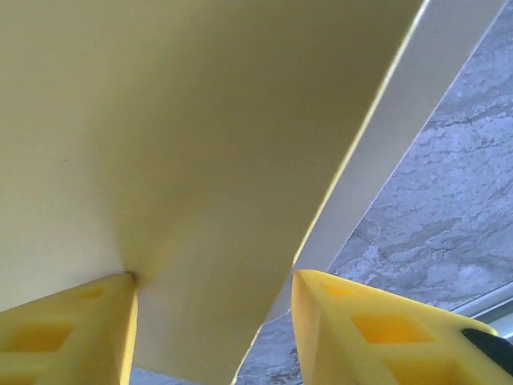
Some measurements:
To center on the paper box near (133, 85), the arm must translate left.
